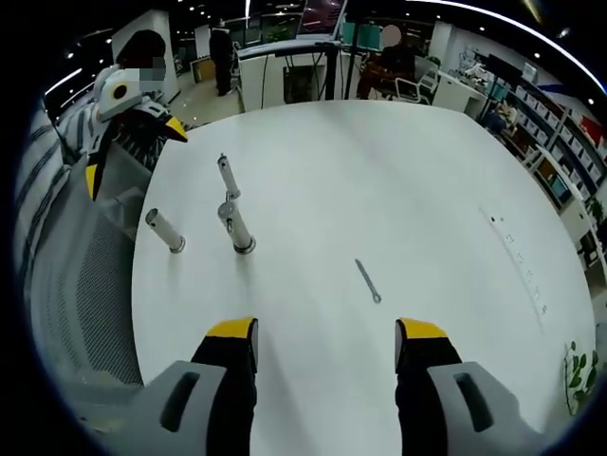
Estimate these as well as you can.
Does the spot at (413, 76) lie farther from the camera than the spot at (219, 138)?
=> Yes.
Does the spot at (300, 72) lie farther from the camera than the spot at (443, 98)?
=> No.
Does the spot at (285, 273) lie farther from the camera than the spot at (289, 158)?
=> No.
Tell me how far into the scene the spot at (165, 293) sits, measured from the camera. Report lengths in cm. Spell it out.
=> Eighteen centimetres.
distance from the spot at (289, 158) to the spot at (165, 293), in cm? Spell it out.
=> Twenty-seven centimetres.
